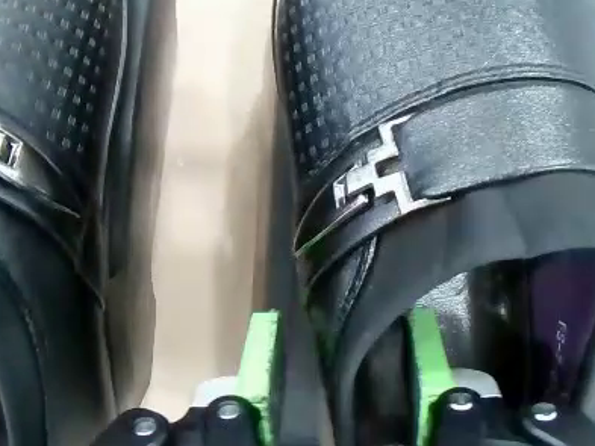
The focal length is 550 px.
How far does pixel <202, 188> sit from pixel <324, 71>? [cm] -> 14.9 cm
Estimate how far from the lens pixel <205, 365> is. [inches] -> 10.8 in
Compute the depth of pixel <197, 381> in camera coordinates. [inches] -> 10.8 in
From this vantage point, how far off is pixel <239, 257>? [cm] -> 27.6 cm
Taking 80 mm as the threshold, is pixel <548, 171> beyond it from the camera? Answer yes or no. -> yes
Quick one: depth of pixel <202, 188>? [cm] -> 27.5 cm
